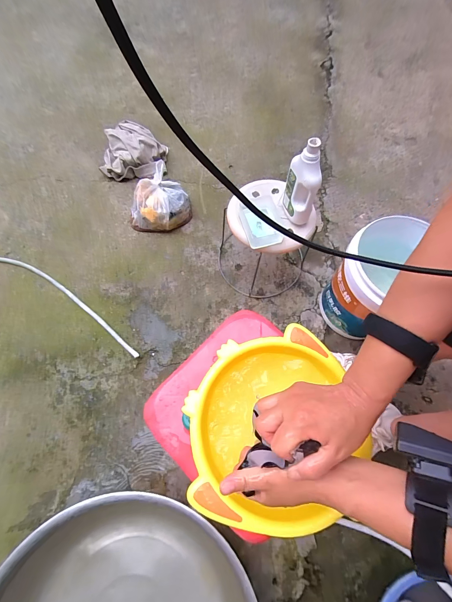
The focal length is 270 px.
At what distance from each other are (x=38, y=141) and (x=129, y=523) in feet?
5.700

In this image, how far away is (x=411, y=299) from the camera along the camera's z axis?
26.2cm

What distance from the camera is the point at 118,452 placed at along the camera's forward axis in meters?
0.868

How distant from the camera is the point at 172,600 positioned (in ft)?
2.315

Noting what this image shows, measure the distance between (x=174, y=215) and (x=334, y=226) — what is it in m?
0.707

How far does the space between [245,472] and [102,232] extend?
1143 millimetres

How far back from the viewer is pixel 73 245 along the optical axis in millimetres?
1143

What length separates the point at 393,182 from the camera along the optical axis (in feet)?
4.294

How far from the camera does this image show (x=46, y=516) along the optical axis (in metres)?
0.794

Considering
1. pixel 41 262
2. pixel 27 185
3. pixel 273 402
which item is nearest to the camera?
pixel 273 402

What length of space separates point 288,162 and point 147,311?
1.047 meters

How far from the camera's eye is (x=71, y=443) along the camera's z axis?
2.862 ft

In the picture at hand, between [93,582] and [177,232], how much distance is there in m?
1.159

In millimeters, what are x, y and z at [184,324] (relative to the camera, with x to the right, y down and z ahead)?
(-159, 88, 1031)

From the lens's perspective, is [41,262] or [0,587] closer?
[0,587]

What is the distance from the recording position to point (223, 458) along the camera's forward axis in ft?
1.344

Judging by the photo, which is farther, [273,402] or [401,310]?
[273,402]

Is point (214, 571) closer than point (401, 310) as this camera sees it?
No

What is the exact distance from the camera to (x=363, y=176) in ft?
4.350

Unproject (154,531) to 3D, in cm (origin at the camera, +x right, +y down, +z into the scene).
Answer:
(-20.1, 64.7, 75.9)

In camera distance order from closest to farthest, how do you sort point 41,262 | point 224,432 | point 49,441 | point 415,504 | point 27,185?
1. point 415,504
2. point 224,432
3. point 49,441
4. point 41,262
5. point 27,185

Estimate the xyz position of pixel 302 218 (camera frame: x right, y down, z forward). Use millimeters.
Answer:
(230, -248, 810)

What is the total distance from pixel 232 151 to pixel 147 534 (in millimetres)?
1609
